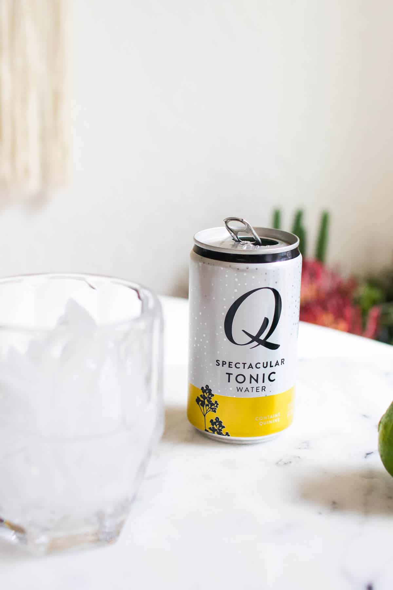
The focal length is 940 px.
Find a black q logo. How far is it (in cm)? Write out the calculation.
Location: (263, 325)
Edge pixels: (231, 342), (280, 298)
Size in pixels = sqrt((280 - 231)^2 + (342 - 298)^2) = 66 px
Actual size: about 3.3 cm
Depth = focal length * actual size / size in pixels = 940 * 3.3 / 66 = 47.0 cm
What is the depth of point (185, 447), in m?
0.485
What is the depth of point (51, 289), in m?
0.450
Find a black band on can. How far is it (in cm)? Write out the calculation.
Location: (247, 256)
Edge pixels: (193, 250), (296, 256)
Size in pixels = sqrt((296 - 193)^2 + (256 - 250)^2) = 103 px
Actual size: about 5.1 cm
Depth = focal length * actual size / size in pixels = 940 * 5.1 / 103 = 46.5 cm
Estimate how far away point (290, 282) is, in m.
0.469
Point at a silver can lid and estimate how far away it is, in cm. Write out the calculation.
Location: (246, 238)
Edge pixels: (194, 236), (297, 242)
Size in pixels = sqrt((297 - 194)^2 + (242 - 236)^2) = 103 px
Actual size: about 5.4 cm
Depth = focal length * actual size / size in pixels = 940 * 5.4 / 103 = 49.3 cm
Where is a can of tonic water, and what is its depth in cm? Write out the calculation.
Location: (244, 330)
Edge pixels: (238, 442), (247, 222)
Size in pixels = sqrt((247 - 238)^2 + (442 - 222)^2) = 220 px
Actual size: about 11.1 cm
Depth = focal length * actual size / size in pixels = 940 * 11.1 / 220 = 47.4 cm
